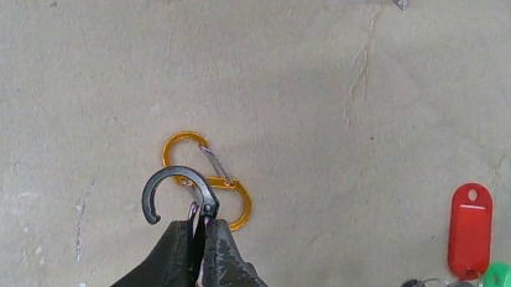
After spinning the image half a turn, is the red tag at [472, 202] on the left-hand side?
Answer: Yes.
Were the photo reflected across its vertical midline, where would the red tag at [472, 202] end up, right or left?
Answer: Left.
